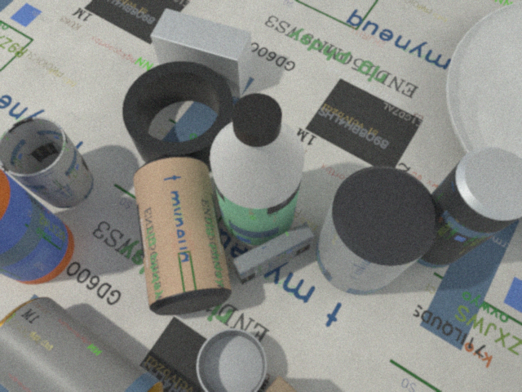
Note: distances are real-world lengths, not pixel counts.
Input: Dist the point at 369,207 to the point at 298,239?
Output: 3 inches
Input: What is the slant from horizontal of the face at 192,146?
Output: 1°
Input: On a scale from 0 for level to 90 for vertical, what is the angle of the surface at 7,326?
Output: 8°
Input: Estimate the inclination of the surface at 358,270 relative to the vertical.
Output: 0°
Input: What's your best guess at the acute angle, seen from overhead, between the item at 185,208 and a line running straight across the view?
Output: 78°
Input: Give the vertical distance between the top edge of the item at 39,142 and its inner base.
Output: 3 inches
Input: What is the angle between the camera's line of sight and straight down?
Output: 23°
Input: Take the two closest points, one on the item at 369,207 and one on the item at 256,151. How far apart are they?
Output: 1 inch
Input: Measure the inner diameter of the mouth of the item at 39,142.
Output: 2 inches
